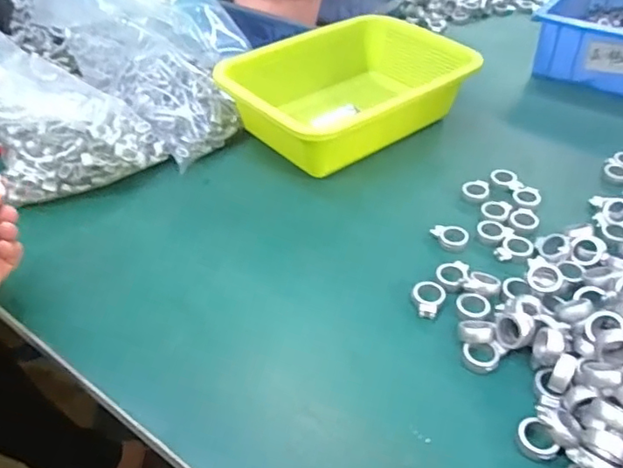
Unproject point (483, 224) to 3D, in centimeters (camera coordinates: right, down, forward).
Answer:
(15.9, -0.9, 49.8)

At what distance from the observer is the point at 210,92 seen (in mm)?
651

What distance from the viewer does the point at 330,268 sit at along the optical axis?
1.510 ft

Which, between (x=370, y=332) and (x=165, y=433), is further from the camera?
(x=370, y=332)

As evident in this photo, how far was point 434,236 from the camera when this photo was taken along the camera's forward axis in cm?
49.3

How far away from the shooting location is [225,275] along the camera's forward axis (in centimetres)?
45.1

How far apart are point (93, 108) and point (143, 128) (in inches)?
2.10

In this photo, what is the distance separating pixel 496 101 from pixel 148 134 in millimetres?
431

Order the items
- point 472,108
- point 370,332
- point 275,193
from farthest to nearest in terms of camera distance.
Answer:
point 472,108 → point 275,193 → point 370,332

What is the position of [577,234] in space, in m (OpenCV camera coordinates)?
(0.230, 0.001, 0.465)

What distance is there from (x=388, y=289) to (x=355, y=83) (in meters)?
0.357

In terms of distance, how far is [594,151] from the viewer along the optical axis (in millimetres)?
601

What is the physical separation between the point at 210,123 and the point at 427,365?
0.363 meters

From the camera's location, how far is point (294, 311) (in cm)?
42.5

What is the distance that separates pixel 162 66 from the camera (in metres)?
0.700

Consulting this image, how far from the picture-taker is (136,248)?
1.578 ft

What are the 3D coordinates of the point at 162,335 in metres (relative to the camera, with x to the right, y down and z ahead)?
(-0.113, 0.078, 0.412)

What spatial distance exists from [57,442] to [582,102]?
966mm

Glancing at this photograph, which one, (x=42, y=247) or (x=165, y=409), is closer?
(x=165, y=409)

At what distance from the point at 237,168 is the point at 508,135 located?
32.1cm

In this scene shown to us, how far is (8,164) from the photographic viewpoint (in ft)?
1.779

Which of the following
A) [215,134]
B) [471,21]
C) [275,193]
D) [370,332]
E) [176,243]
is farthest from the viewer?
[471,21]

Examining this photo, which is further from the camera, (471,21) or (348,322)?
(471,21)
